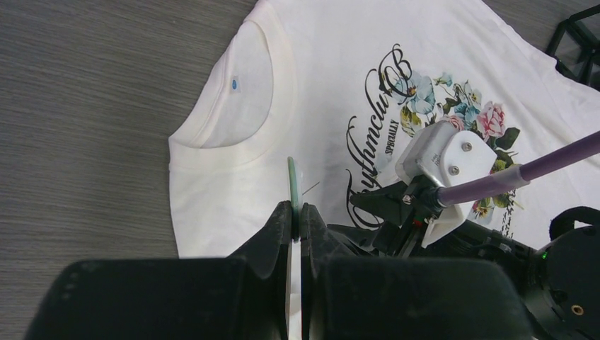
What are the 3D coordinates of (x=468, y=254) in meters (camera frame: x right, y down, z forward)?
(0.122, 0.060, 0.219)

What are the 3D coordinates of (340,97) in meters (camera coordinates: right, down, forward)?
(0.046, -0.084, 0.349)

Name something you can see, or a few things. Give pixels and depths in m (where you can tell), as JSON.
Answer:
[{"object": "dark cursive lettering", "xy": [368, 141], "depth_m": 0.358}, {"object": "thin pale-green brooch", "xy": [292, 185]}]

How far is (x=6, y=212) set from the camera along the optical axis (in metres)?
0.26

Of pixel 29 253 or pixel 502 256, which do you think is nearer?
pixel 502 256

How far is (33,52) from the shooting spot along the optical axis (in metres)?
0.26

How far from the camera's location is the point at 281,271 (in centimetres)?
7.0

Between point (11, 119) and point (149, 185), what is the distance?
0.402ft

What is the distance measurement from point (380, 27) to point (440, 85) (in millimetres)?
108

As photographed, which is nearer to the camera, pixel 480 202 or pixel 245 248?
pixel 245 248

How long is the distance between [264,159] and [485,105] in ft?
1.02

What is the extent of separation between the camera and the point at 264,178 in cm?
32.1

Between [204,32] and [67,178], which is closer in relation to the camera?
[67,178]

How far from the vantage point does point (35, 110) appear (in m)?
0.26

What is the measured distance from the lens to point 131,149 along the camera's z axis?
0.28 m

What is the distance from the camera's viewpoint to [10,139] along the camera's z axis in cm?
25.8

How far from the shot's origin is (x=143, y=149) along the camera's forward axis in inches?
11.35
